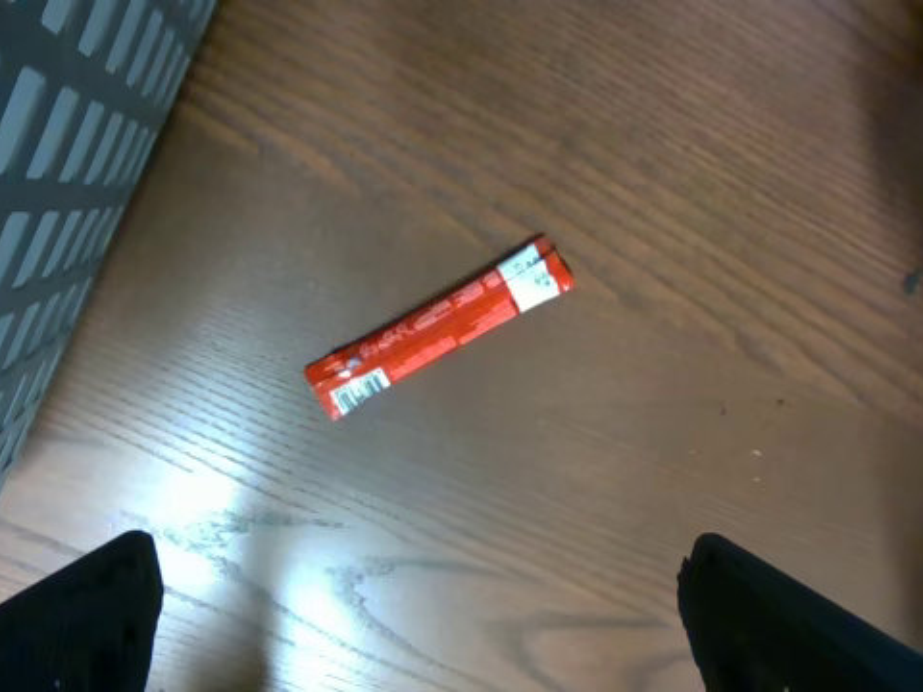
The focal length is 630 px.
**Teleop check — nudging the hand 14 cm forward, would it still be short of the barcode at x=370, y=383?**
yes

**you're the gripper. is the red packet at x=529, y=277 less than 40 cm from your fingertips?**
yes

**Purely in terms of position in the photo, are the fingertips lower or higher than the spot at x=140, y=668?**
higher

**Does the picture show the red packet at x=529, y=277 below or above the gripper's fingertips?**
above

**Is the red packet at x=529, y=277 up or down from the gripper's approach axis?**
down

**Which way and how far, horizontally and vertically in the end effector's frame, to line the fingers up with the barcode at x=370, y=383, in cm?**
2.6 cm left / 10.4 cm down

